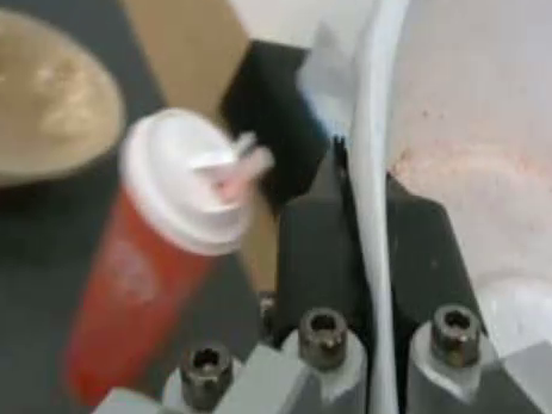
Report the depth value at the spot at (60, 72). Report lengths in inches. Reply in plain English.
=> 23.0in from the camera.
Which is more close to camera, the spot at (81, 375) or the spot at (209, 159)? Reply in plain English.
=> The spot at (209, 159), it seems.
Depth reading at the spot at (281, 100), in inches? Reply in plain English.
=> It's roughly 29.3in from the lens.
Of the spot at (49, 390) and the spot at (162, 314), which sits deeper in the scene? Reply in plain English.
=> The spot at (49, 390) is farther.
